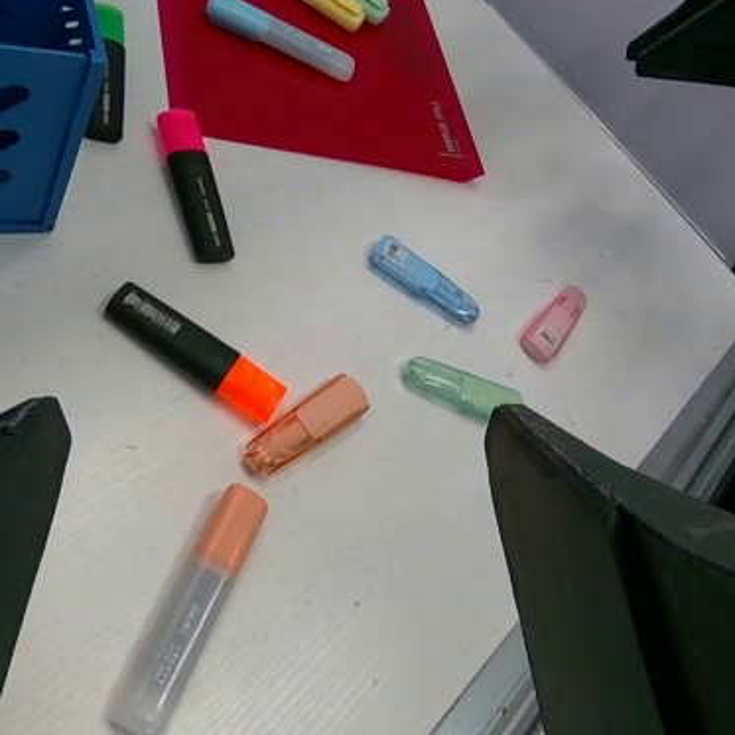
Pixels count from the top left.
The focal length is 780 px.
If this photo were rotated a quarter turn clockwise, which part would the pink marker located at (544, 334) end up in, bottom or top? Bottom
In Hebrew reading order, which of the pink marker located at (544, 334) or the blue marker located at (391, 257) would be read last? The blue marker
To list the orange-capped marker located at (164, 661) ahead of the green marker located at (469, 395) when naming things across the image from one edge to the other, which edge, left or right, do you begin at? Left
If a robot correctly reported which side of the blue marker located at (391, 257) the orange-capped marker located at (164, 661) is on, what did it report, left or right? Left
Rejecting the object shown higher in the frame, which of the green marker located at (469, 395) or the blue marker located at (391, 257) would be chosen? The green marker
